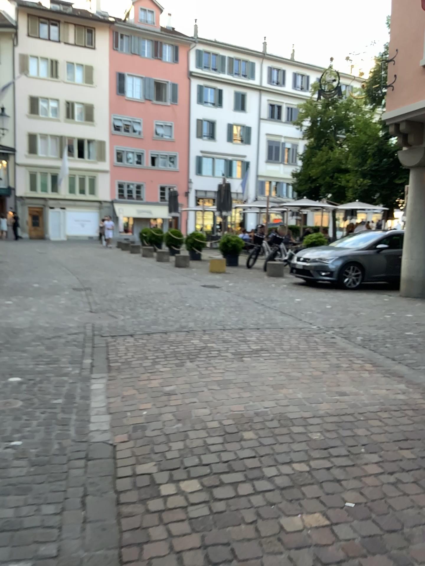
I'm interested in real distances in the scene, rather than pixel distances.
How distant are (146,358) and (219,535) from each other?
9.10 ft

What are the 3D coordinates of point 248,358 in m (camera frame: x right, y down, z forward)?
(0.35, 0.79, 4.63)

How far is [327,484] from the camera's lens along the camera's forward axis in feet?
7.72

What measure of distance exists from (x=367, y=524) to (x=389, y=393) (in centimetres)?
176

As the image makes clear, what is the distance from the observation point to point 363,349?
16.3 feet

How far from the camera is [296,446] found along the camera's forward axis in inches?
108

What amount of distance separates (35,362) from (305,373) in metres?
2.49

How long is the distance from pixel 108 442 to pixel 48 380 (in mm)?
1340

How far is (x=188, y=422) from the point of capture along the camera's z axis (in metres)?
3.10

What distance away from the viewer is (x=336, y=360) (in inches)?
179

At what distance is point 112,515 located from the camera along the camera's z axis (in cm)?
215

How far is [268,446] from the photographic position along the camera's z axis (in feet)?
9.02

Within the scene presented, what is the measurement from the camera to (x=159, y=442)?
2832 millimetres

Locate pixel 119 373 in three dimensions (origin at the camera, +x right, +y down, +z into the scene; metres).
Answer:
(-0.80, 0.85, 4.15)

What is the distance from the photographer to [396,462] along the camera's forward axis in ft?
8.40

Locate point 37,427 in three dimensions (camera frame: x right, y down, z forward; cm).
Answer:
(-111, 96, 305)

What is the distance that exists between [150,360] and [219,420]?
158 centimetres

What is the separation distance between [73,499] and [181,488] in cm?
52
